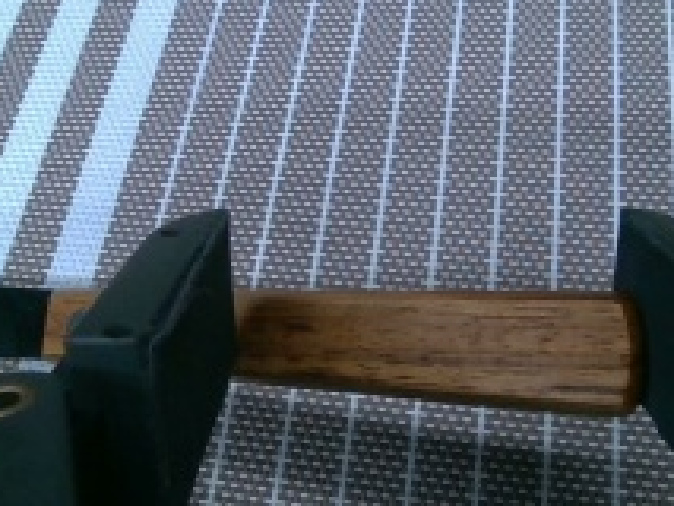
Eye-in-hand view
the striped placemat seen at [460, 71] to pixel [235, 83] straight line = 56 millimeters
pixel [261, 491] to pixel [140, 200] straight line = 72 millimeters
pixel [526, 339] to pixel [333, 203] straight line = 74 millimeters
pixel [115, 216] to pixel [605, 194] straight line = 113 millimeters
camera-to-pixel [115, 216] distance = 164 millimeters
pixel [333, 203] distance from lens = 158 millimeters
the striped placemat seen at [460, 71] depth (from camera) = 165 millimeters
